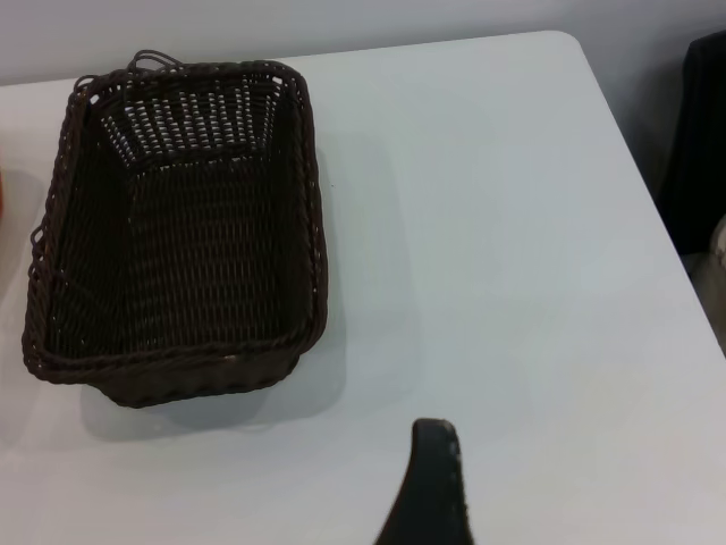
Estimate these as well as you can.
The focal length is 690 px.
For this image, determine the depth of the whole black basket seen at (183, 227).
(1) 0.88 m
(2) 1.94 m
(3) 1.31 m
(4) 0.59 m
4
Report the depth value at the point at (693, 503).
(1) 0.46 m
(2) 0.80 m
1
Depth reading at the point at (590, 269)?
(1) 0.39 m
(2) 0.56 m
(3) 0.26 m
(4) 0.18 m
2
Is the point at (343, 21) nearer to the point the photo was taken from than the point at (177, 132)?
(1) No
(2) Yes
1
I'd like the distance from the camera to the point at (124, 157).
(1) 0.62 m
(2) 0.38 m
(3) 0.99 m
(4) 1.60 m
1
